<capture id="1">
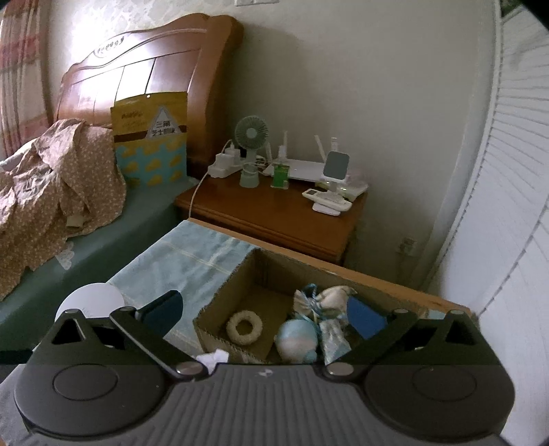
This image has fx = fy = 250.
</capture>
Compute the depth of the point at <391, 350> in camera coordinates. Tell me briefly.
About 6.4 centimeters from the camera.
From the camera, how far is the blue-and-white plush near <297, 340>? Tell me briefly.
The camera is 25.0 centimeters from the blue-and-white plush near <297, 340>.
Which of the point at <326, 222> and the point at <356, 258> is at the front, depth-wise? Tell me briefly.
Looks like the point at <326, 222>.
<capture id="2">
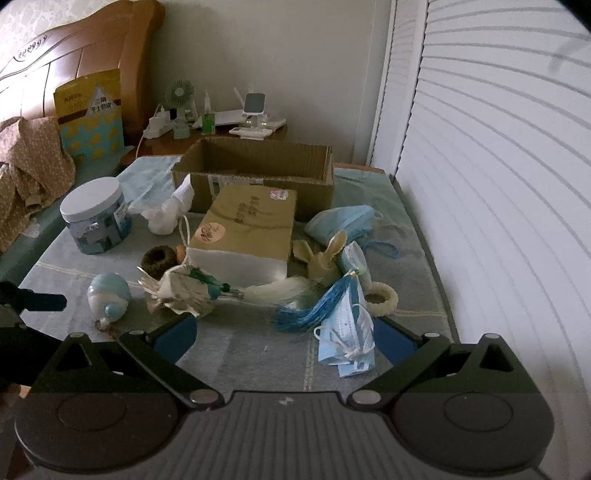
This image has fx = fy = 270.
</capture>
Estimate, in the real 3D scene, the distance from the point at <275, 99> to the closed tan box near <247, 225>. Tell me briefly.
86.7 centimeters
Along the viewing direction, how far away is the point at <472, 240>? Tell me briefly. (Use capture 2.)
It's roughly 25.7 centimeters from the lens.
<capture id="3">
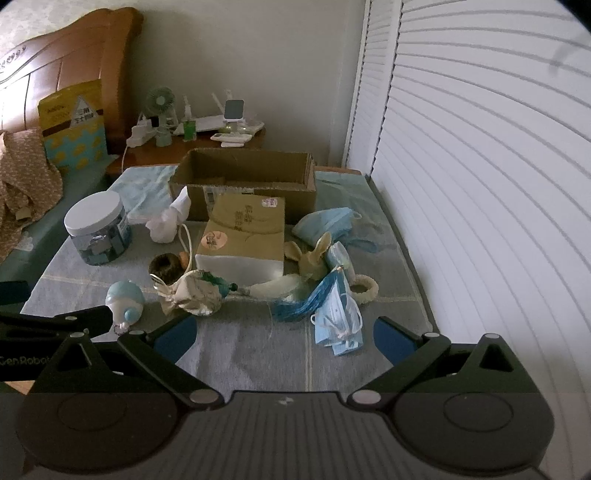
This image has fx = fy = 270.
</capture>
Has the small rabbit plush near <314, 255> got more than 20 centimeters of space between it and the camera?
yes
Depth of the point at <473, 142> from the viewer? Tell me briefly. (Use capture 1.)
54.9 centimeters, roughly.
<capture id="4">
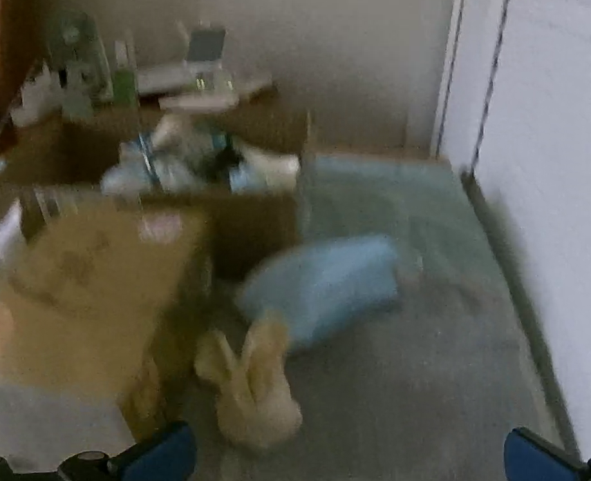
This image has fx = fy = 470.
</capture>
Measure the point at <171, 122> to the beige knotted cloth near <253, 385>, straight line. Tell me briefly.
Around 24.5 centimeters, point to point.
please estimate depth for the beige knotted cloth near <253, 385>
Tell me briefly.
18.5 centimeters from the camera.
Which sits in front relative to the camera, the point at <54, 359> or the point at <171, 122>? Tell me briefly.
The point at <54, 359>, it seems.
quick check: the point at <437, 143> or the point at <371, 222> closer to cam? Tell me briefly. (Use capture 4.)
The point at <371, 222> is the nearer one.
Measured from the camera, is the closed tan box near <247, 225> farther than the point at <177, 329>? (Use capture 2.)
yes
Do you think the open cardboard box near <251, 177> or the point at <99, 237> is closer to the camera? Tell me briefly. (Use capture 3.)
The nearer one is the point at <99, 237>.
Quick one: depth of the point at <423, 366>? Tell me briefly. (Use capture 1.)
It's about 5.2 centimeters away.
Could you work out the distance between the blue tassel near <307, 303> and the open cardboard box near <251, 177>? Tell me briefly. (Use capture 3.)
I get 30.7 centimeters.
